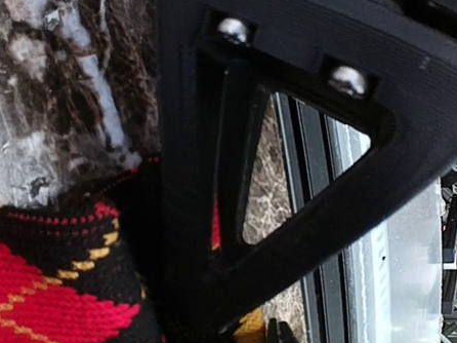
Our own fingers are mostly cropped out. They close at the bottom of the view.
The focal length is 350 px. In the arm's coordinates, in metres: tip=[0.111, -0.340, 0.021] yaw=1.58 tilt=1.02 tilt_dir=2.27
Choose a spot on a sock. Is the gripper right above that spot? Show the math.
Sock: at (11, 303)
Spot straight below the gripper: (213, 327)
Gap right in the picture ≈ -0.063 m
Gap up in the picture ≈ 0.020 m
Picture right, in the arm's axes = (cos(yaw), sin(yaw)) = (cos(1.58), sin(1.58)) = (-0.009, 1.000)
Picture up, in the arm's axes = (-sin(yaw), cos(yaw)) = (-1.000, -0.009)
Move = gap right × picture right + gap up × picture up = -0.063 × (-0.009, 1.000) + 0.020 × (-1.000, -0.009) = (-0.019, -0.063) m
Goal = tip + move = (0.111, -0.340) + (-0.019, -0.063) = (0.092, -0.403) m
Distance to move = √((-0.019)² + (-0.063)²) = 0.066 m
Lined up (within 0.02 m)? 0.066 ≥ 0.02, so no
